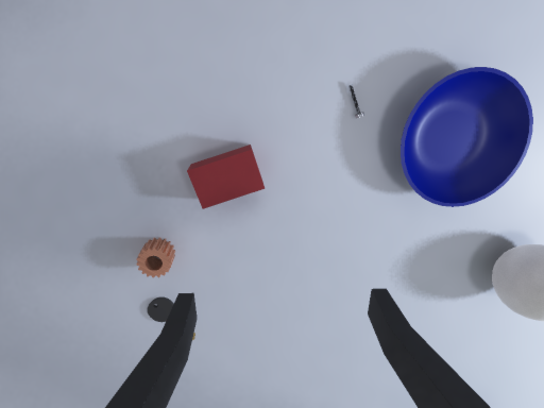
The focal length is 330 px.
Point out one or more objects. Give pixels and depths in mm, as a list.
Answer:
- bowl (466, 136): 274 mm
- block (225, 176): 244 mm
- bolt (355, 102): 256 mm
- ball (522, 281): 276 mm
- key (160, 309): 299 mm
- gear (154, 262): 278 mm

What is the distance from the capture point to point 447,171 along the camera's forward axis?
28.3 cm

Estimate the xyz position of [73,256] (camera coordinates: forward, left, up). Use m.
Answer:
(0.278, 0.166, -0.044)

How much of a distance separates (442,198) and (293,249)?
13.2 cm

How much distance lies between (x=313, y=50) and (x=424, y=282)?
0.777 ft

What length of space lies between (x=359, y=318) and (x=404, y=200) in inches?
4.97

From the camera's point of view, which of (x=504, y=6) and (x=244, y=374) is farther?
(x=244, y=374)

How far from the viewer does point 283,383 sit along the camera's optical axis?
0.346 m

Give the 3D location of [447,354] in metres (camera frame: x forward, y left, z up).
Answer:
(0.357, -0.190, -0.162)

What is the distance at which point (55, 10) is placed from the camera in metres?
0.220

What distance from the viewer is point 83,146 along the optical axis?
0.820 ft

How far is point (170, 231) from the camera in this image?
279mm

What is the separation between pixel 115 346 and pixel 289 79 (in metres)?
0.286

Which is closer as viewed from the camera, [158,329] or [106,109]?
[106,109]

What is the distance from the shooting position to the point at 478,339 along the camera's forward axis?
0.355 m

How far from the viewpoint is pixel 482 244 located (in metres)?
0.316

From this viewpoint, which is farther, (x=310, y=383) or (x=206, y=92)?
(x=310, y=383)

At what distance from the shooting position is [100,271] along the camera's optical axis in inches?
11.19
